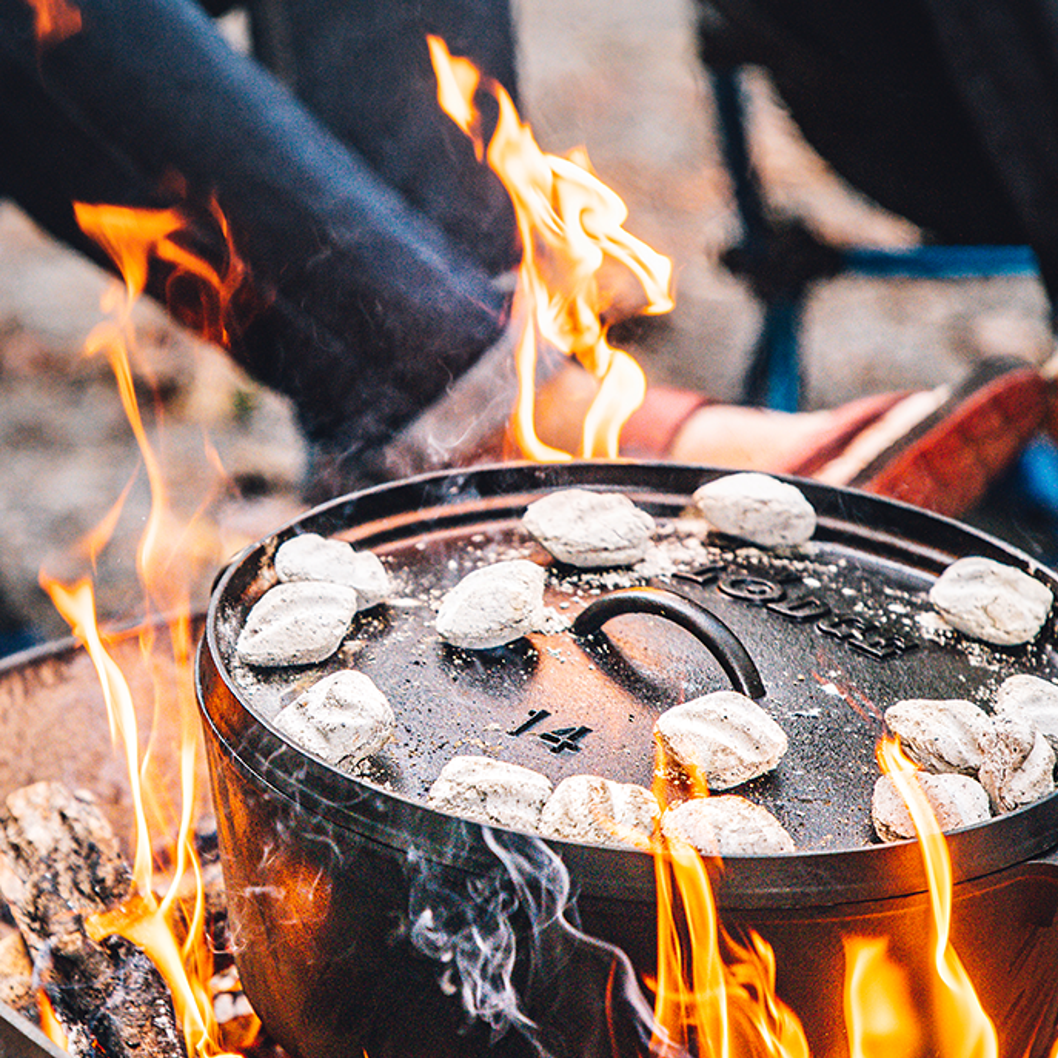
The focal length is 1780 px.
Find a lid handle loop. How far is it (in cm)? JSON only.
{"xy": [684, 619], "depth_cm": 68.5}
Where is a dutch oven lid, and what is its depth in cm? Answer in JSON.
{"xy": [655, 662], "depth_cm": 74.0}
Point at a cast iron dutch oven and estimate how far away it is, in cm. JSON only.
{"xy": [590, 695], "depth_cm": 71.5}
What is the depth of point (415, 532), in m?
0.84
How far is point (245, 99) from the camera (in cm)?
110.9
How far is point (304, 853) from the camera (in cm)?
65.2
